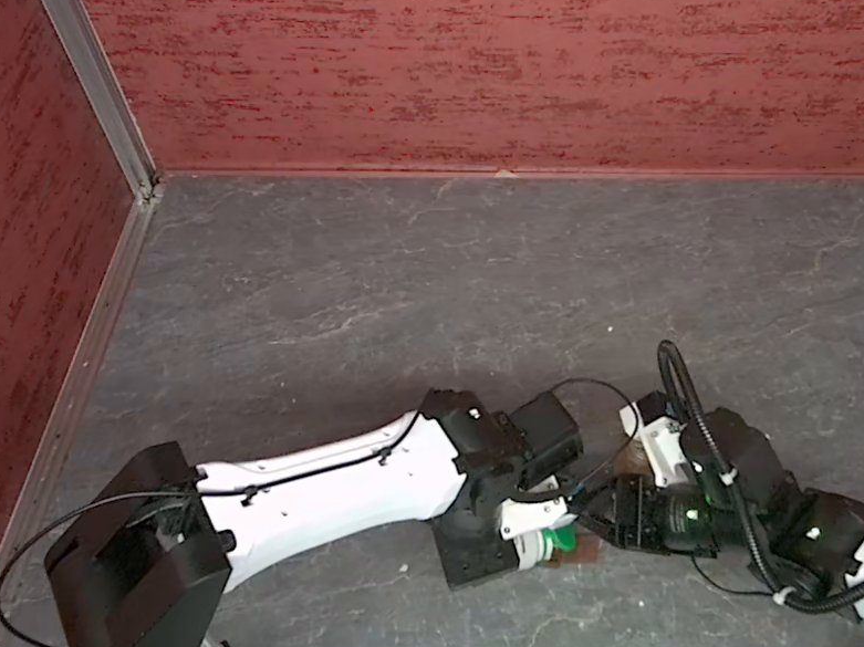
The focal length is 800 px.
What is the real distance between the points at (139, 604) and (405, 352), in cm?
62.0
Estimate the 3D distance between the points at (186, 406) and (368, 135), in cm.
47.3
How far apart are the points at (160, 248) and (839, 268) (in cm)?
97.2
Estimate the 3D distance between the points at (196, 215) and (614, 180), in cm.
63.9
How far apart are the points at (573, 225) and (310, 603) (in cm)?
61.8
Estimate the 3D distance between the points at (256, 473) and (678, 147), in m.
0.908
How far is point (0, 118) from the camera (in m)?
0.922
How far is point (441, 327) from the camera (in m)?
1.069
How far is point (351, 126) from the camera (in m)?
1.200
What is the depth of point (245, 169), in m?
1.284
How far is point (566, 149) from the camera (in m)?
1.238
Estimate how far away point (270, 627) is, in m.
0.834
